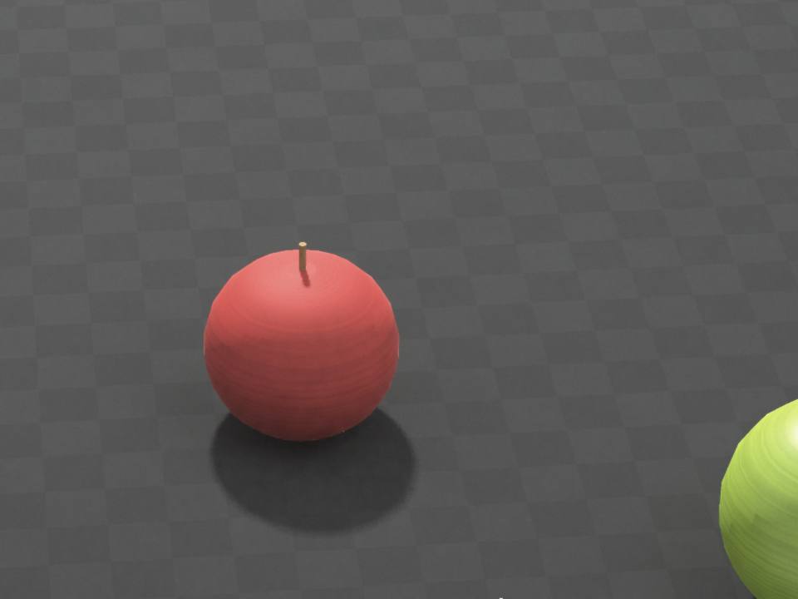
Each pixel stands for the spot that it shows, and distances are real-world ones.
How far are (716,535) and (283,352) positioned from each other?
0.520 feet

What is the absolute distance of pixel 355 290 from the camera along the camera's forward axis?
1.153 metres

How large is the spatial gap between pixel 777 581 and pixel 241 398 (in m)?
0.200

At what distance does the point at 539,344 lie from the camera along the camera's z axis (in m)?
1.233

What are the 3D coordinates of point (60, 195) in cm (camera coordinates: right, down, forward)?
(-13.1, -4.0, 131.1)

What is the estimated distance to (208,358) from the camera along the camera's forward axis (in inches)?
45.76

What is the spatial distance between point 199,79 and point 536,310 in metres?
0.213

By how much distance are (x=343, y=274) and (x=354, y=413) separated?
0.155 feet

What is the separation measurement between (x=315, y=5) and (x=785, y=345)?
0.308 meters

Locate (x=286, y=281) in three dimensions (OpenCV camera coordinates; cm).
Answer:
(-3.8, -0.6, 115.0)

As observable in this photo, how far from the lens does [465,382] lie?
1.211 metres

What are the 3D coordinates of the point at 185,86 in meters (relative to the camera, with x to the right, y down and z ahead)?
(-0.087, -0.087, 1.384)

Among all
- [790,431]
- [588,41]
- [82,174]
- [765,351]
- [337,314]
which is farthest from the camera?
[588,41]

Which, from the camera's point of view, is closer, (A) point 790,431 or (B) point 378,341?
(A) point 790,431

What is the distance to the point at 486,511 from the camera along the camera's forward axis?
45.16 inches

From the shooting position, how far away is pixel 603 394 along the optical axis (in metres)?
1.207

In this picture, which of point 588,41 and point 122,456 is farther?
point 588,41

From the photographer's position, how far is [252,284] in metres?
1.153

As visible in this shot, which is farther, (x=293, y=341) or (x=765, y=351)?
(x=765, y=351)

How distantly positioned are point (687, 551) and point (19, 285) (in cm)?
28.3

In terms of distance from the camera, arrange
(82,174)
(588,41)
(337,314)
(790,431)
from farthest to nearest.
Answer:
1. (588,41)
2. (82,174)
3. (337,314)
4. (790,431)

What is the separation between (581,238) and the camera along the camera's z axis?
50.94 inches

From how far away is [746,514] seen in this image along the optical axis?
3.512 feet
